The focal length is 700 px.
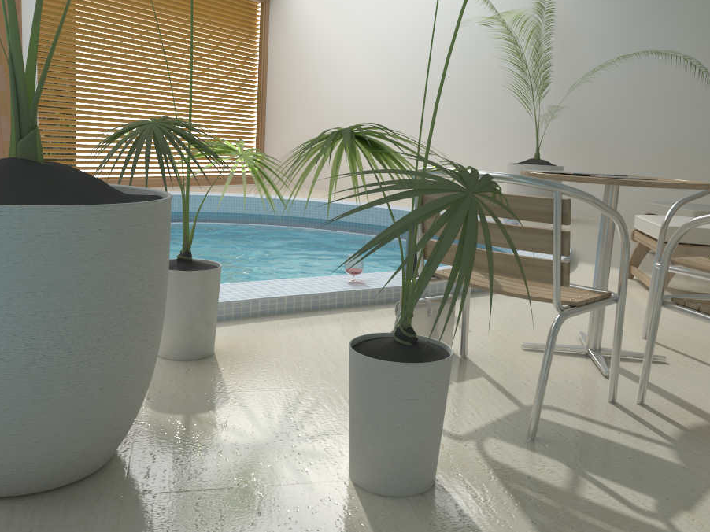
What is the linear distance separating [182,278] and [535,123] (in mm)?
6740

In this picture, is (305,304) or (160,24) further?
(160,24)

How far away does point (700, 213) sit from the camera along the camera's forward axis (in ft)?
17.2

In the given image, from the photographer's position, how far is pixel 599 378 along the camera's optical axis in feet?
8.32

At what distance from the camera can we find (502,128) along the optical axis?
9.44 m

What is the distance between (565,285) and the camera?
198 cm

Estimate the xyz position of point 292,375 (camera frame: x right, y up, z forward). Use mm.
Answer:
(-212, -373, 2380)

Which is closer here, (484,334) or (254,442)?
(254,442)

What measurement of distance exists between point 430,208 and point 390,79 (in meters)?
9.38

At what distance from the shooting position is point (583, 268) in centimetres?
493

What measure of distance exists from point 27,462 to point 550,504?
115 centimetres

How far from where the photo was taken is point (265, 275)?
210 inches

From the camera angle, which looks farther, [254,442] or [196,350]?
[196,350]

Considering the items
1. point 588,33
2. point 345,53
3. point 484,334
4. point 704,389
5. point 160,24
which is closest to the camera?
point 704,389

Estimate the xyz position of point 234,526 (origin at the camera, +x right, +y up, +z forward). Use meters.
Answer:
(-0.25, -0.54, 1.45)

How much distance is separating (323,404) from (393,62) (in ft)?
28.6

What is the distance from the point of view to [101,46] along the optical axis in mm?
8861

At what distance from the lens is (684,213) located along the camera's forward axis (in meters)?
5.37

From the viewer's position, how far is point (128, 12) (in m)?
9.14

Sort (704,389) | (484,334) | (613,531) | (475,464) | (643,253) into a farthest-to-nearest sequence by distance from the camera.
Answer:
(643,253) > (484,334) > (704,389) > (475,464) > (613,531)

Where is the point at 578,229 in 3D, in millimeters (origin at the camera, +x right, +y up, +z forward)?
(2398, 393, 7470)

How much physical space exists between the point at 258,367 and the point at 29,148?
3.79 feet

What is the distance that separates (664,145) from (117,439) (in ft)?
27.1
